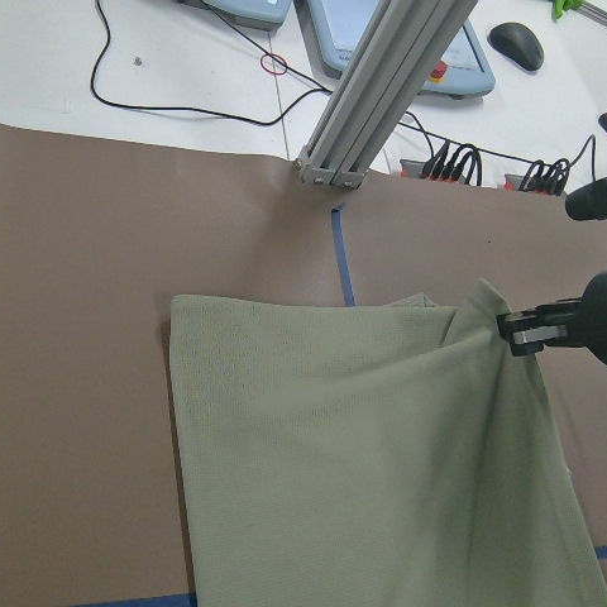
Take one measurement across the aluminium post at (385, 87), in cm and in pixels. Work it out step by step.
Real span ~ 6.8 cm
Edge pixels: (349, 64), (410, 104)
Span in pixels = sqrt((410 - 349)**2 + (104 - 64)**2) = 73 px
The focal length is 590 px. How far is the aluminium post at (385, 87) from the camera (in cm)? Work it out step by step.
Depth = focal length * real span / span in pixels = 590 * 6.8 / 73 = 55.0 cm
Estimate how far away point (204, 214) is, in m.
0.550
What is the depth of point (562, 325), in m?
0.428
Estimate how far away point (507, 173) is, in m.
0.886
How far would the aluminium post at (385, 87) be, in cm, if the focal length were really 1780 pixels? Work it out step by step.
Depth = focal length * real span / span in pixels = 1780 * 6.8 / 73 = 165.8 cm
